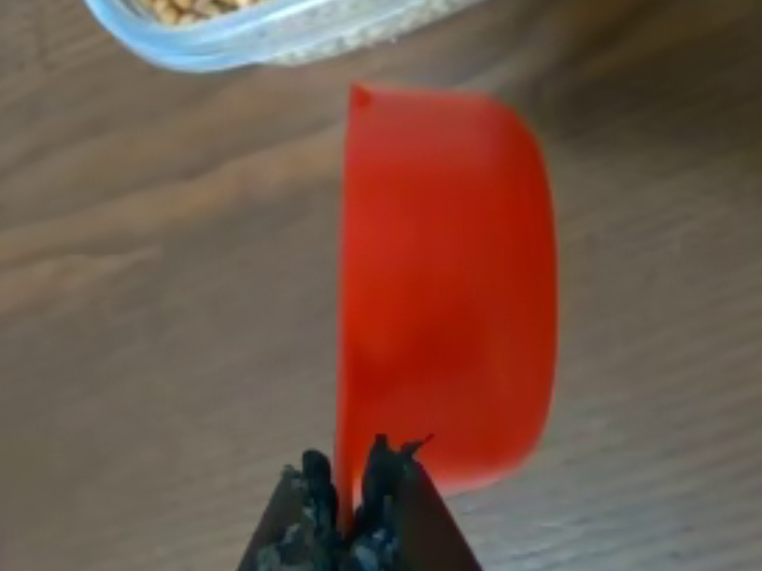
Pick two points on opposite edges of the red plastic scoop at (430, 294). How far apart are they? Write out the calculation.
Real size ≈ 2.8 cm
Edges: (343, 292), (556, 299)
Apparent size = sqrt((556 - 343)^2 + (299 - 292)^2) = 213 px
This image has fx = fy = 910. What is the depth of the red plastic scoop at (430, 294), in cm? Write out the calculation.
Distance = focal length * real size / apparent size = 910 * 2.8 / 213 = 12.0 cm
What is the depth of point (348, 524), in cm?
9.1
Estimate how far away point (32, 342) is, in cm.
33.0
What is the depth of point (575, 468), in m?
0.254
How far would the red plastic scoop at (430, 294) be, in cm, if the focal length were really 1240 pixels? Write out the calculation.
Distance = focal length * real size / apparent size = 1240 * 2.8 / 213 = 16.3 cm
